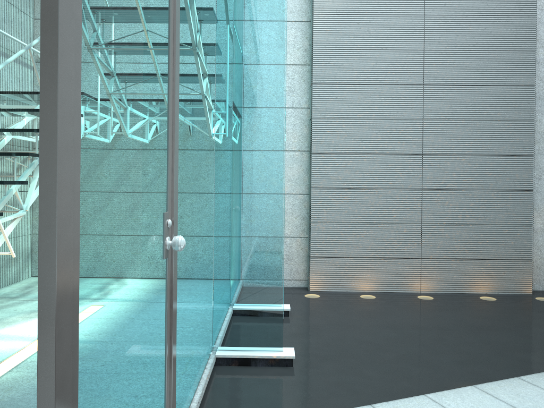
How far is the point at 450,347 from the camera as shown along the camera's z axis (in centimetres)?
280

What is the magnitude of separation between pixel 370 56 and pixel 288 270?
2095 mm

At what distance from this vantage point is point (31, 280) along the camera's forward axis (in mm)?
4289

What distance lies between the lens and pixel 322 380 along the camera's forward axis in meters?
2.30

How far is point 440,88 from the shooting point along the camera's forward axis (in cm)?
420

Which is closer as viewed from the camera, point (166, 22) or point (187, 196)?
point (166, 22)

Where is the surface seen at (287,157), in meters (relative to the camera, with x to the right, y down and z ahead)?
(0.15, -0.28, 4.41)

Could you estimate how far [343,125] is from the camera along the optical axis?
4212mm

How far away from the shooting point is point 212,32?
2.40 meters

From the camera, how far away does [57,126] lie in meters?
0.71

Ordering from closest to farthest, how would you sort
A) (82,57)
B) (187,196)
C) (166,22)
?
1. (82,57)
2. (166,22)
3. (187,196)

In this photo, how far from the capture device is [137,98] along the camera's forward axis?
115 cm

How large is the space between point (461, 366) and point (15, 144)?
153 inches

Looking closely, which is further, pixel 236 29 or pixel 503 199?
pixel 503 199

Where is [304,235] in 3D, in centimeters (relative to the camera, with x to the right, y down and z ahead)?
(31, 45, 441)

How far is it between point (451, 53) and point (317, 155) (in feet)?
4.91

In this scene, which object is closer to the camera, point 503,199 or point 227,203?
point 227,203

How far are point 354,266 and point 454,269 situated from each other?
90 cm

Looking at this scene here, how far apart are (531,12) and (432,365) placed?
3342 millimetres

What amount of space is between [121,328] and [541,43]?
467 cm

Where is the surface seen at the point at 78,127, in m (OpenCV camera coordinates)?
(-0.33, -0.10, 0.81)

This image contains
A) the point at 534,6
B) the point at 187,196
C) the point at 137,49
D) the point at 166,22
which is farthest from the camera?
the point at 534,6

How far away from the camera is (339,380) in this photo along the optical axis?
7.55 feet
